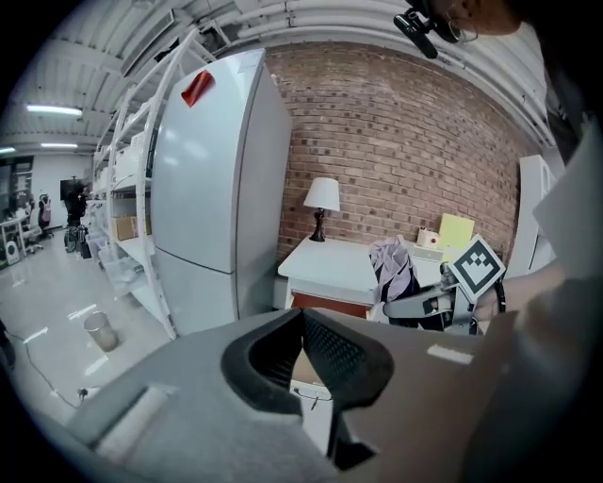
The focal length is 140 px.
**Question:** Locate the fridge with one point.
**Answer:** 221,199

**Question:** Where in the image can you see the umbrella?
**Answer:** Can't see any umbrella.

